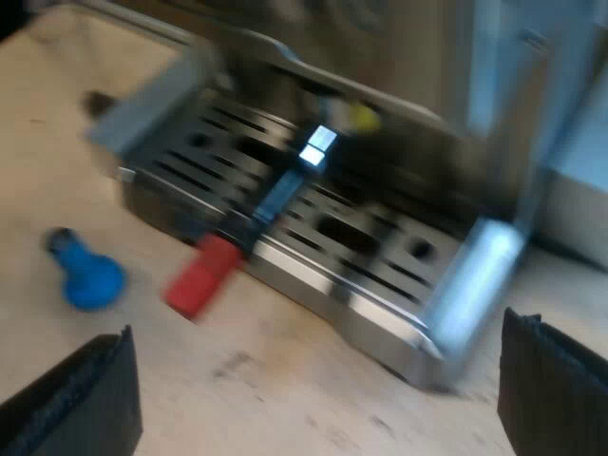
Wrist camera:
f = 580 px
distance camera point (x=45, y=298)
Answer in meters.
Looks like 0.499 meters.
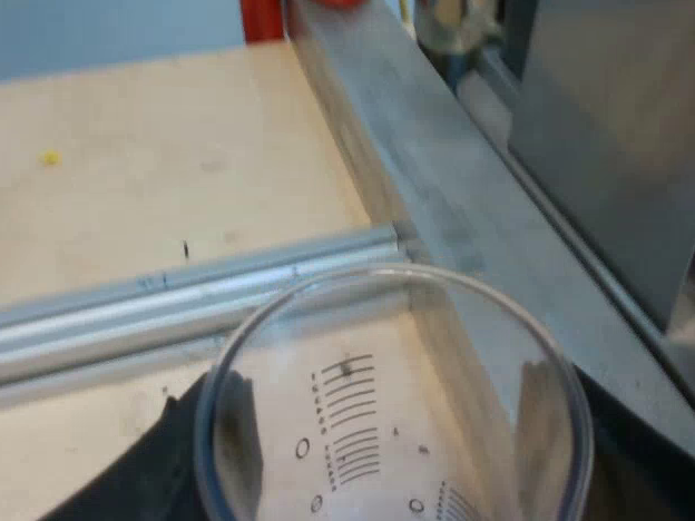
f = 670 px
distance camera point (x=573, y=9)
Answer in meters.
Looks like 0.234 meters.
